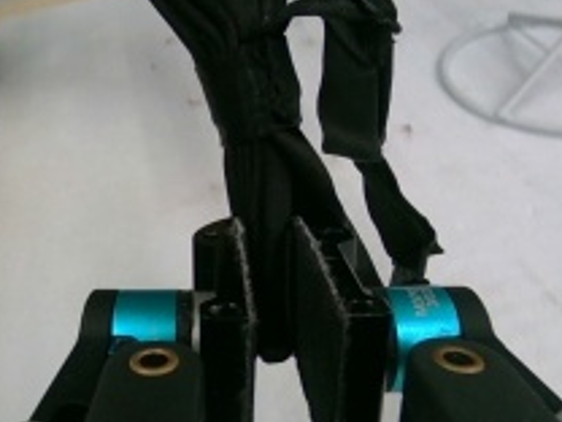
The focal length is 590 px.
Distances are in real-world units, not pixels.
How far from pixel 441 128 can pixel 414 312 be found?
29.0cm

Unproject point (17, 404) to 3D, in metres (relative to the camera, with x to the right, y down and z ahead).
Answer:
(-0.109, 0.080, 0.228)

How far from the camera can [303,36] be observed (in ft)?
1.489

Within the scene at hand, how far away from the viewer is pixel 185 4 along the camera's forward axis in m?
0.097

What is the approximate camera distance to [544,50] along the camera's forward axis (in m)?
0.417

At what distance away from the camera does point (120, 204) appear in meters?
0.321

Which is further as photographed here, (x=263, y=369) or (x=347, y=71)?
(x=263, y=369)

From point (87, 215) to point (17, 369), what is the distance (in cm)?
10.0

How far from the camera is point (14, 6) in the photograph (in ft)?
1.806

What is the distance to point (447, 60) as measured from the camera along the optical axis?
40.8 centimetres

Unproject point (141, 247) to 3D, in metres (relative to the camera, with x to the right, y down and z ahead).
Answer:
(-0.072, 0.019, 0.294)

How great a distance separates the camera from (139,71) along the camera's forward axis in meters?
0.434

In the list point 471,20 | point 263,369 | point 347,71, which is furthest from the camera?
point 471,20

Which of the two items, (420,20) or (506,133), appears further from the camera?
(420,20)

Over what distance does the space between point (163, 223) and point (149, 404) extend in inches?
10.03

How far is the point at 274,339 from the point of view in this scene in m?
0.113

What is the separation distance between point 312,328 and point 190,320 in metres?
0.021
